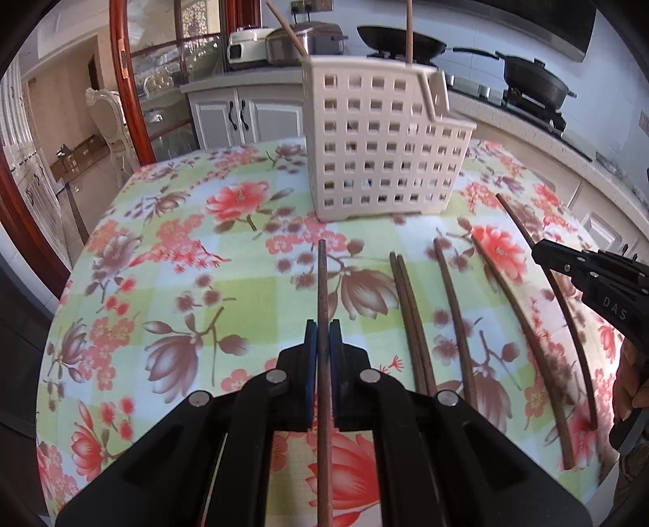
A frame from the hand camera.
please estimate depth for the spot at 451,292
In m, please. 0.182 metres
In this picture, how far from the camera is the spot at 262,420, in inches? 2.1 inches
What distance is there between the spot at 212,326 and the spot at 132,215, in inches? 9.1 inches
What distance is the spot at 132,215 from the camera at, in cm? 26.1 centimetres
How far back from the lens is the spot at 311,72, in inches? 5.1 inches
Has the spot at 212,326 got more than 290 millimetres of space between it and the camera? no
